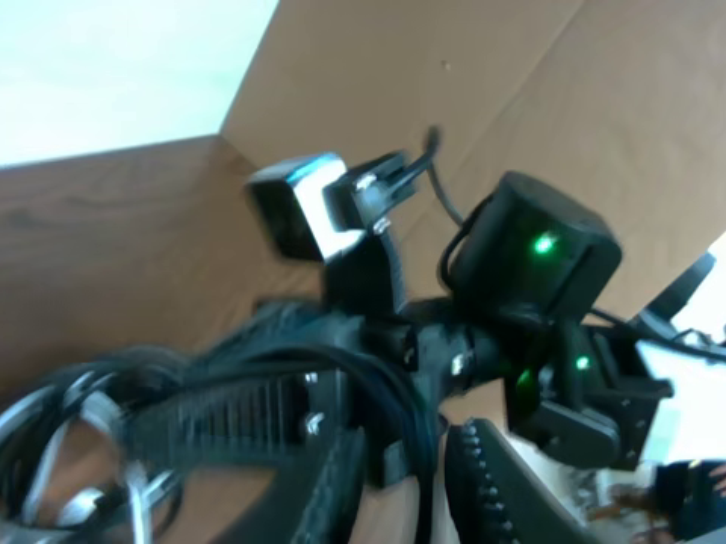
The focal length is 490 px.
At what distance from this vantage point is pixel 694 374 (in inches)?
9.90

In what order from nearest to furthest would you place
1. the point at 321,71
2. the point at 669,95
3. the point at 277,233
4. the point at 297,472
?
the point at 297,472 < the point at 277,233 < the point at 669,95 < the point at 321,71

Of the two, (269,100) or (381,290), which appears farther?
(269,100)

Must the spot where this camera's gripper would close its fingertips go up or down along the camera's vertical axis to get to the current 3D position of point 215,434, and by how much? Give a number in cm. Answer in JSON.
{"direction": "down", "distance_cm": 2.3}

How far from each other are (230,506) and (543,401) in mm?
336

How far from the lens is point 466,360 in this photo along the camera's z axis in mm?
234

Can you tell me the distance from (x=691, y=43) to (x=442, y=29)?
14.26 inches

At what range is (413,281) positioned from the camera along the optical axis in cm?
95.1

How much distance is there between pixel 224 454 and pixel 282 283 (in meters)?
0.57

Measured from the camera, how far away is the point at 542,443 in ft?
0.81

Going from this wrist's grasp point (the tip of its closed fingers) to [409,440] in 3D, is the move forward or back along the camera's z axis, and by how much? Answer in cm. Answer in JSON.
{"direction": "forward", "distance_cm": 8.9}

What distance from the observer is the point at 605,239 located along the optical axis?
218mm

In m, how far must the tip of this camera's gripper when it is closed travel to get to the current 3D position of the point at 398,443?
0.09

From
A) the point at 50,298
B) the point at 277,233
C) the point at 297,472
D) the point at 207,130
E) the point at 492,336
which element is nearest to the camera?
the point at 297,472

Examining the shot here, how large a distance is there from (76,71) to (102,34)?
0.05 metres

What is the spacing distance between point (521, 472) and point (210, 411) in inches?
5.18

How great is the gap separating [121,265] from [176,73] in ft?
1.08

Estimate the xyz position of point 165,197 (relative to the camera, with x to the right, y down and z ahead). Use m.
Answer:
(-0.287, -0.110, 0.745)

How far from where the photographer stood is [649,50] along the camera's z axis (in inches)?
26.46

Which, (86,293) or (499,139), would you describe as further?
(499,139)

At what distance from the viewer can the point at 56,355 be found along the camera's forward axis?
1.551ft

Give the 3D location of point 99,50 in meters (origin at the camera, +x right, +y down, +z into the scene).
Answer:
(-0.314, -0.265, 0.612)

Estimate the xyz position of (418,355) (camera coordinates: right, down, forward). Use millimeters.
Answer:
(22, 33, 194)

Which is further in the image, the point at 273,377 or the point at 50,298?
the point at 50,298

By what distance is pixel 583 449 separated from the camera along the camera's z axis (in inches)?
9.47

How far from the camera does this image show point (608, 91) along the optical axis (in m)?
0.71

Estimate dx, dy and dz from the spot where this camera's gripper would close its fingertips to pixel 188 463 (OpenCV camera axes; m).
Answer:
(-0.066, 0.031, 0.077)
